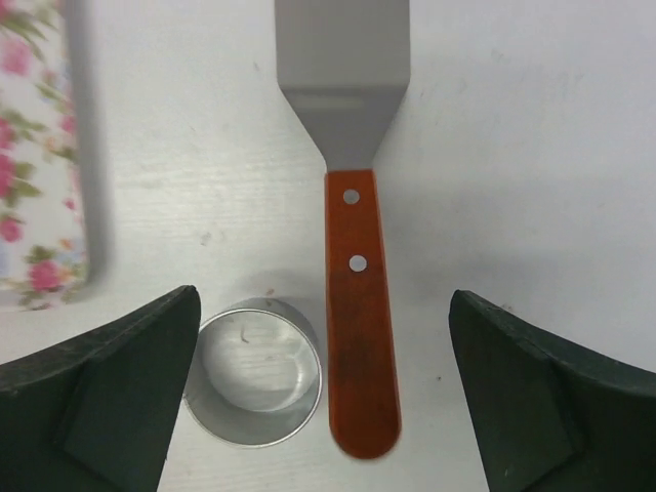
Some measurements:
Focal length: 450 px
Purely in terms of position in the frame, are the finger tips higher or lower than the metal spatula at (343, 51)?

In the frame, the finger tips appear lower than the metal spatula at (343, 51).

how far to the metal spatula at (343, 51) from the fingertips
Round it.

The fingertips are 15 cm from the metal spatula at (343, 51).

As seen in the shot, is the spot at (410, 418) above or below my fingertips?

The spot at (410, 418) appears below the fingertips in the shot.

